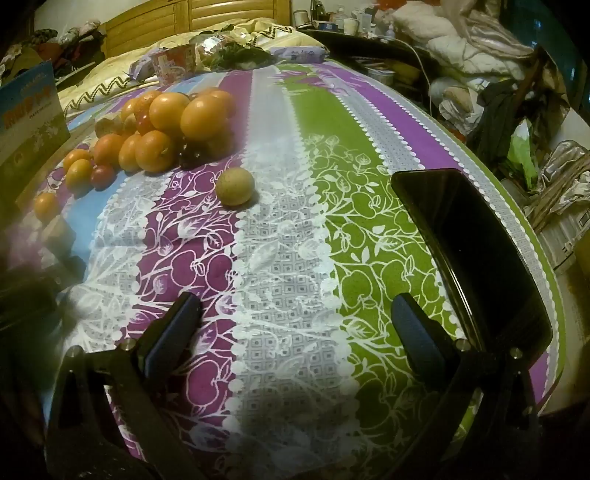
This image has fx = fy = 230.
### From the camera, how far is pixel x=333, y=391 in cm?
7.3 centimetres

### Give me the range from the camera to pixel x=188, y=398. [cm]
7.0 centimetres

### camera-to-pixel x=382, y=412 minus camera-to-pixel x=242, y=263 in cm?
-4.8 centimetres

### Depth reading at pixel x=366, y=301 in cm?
10.0 centimetres

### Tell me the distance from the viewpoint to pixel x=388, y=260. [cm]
11.3 centimetres

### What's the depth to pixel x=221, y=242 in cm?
12.2 centimetres

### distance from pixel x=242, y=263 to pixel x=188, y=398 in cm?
7.2 centimetres

